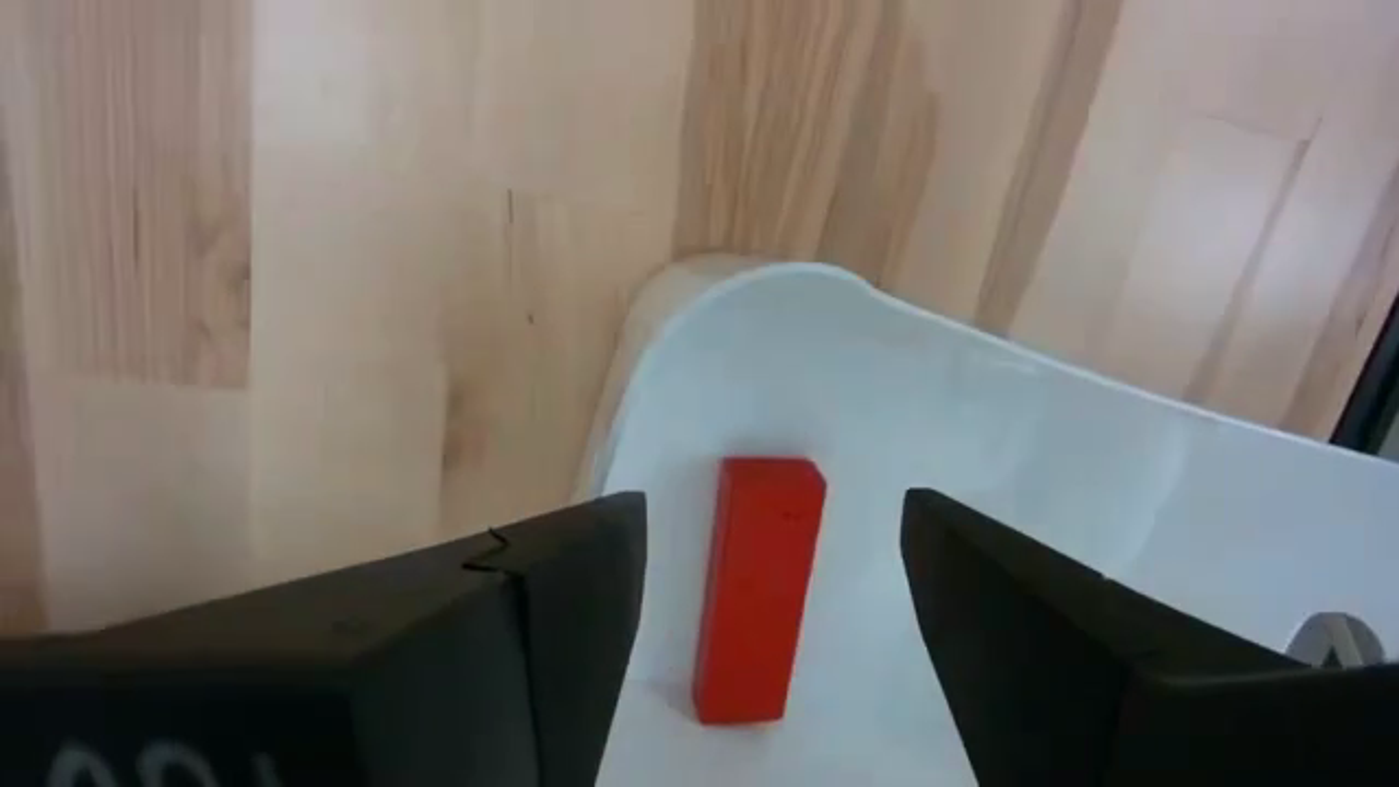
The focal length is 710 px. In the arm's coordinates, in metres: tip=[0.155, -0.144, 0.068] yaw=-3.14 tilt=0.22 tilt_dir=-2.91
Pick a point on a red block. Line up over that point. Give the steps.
Red block: pixel (753, 589)
Spot straight below the gripper: (676, 381)
Error right in the image ≈ 0.019 m
Error up in the image ≈ -0.059 m
Image right, in the arm's axes = (cos(yaw), sin(yaw)) = (cos(-3.14), sin(-3.14)) = (-1.000, -0.002)
Image up, in the arm's axes = (-sin(yaw), cos(yaw)) = (0.002, -1.000)
Move = error right × image right + error up × image up = 0.019 × (-1.000, -0.002) + (-0.059) × (0.002, -1.000) = (-0.019, 0.059) m
New position = tip + move = (0.155, -0.144) + (-0.019, 0.059) = (0.136, -0.085) m
Distance to move = √((-0.019)² + 0.059²) = 0.062 m
Lined up before the move (within 0.02 m)? 0.062 ≥ 0.02, so no
